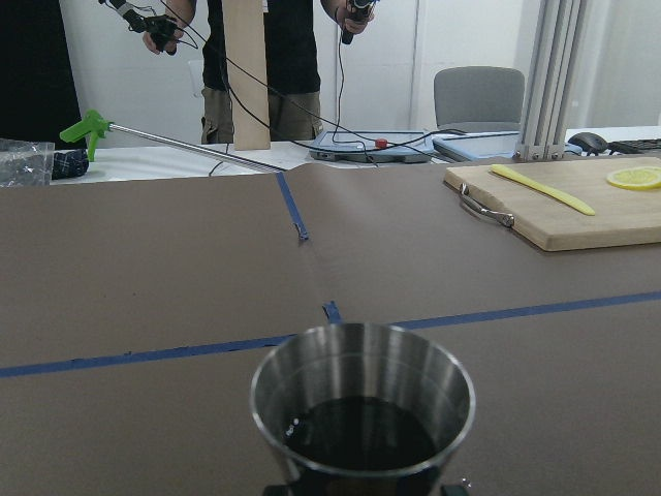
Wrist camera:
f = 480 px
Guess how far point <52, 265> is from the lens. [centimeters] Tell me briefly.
About 41.7 cm.
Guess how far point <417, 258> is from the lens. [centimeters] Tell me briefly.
About 43.0 cm.
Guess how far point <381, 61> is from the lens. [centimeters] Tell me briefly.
About 255.2 cm.
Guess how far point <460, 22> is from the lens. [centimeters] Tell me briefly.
About 254.7 cm.
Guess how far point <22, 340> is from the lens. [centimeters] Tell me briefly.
About 31.8 cm.
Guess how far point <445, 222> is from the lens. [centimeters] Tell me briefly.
About 50.7 cm.
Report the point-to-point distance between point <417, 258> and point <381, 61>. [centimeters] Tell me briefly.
About 235.9 cm, straight-line.
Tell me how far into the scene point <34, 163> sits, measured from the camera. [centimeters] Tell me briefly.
It's 87.2 cm away.
